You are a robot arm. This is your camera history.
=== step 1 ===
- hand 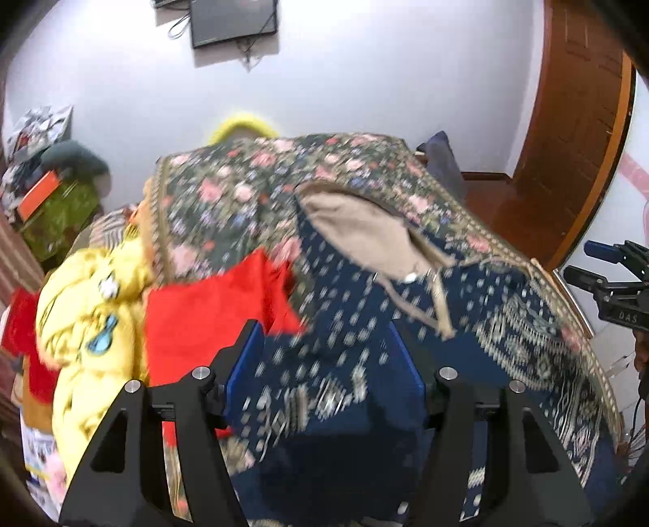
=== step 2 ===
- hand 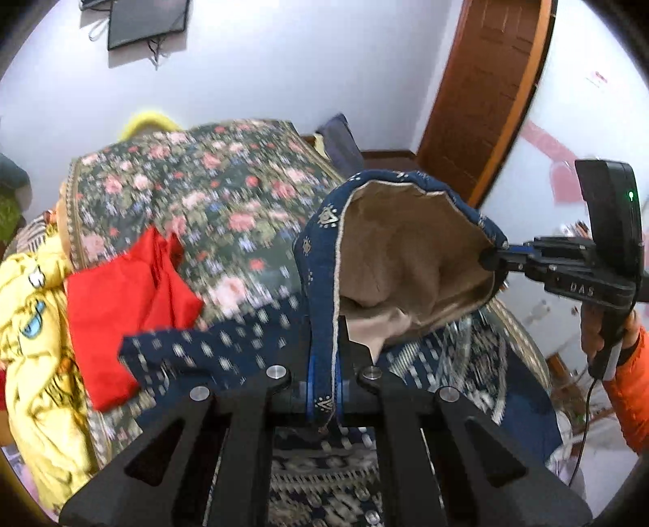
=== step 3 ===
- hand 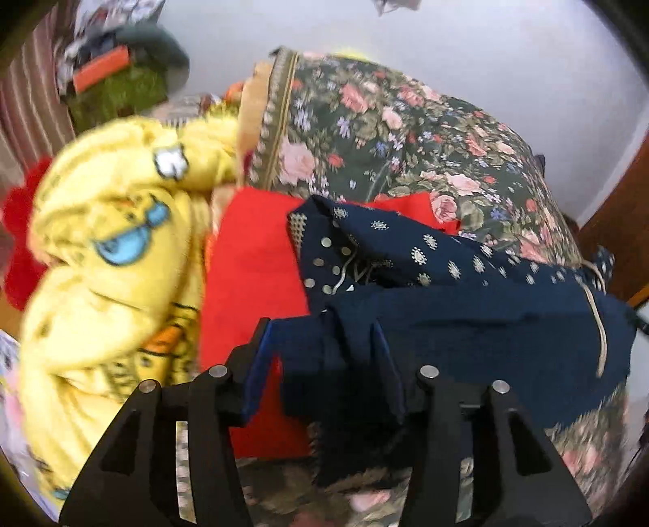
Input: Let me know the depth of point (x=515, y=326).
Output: Roughly 12.0 centimetres from the viewpoint.
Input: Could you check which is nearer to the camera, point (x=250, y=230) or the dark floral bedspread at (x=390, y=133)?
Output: Point (x=250, y=230) is closest.
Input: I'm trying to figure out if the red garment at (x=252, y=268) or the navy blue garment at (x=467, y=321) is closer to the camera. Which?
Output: That would be the navy blue garment.
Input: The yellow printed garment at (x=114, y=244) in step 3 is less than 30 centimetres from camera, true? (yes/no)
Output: yes
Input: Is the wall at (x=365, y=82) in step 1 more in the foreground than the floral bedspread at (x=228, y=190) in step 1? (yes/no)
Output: no
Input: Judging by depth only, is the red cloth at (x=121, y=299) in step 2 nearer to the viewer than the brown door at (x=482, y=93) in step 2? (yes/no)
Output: yes
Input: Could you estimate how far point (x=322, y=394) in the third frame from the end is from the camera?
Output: That's 23.2 centimetres.
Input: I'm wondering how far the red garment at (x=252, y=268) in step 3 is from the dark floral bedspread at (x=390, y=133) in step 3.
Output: 28.5 centimetres
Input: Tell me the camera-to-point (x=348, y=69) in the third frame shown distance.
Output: 33.4 centimetres or so.
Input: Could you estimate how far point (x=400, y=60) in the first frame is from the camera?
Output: About 97.2 centimetres.
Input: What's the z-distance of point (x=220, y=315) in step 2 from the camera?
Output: It's roughly 29.2 centimetres from the lens.
